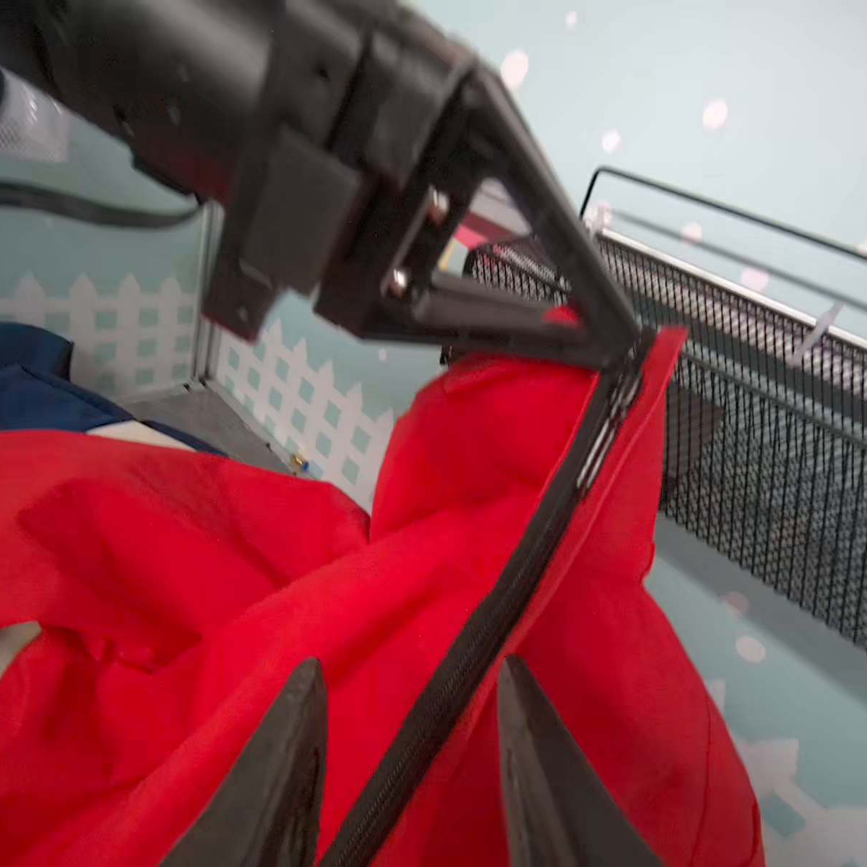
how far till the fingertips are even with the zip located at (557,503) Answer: About 1.9 in.
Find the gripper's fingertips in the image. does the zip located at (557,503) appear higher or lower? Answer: Higher.
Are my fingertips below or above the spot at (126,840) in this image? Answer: Above.
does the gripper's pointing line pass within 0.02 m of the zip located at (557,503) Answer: No.
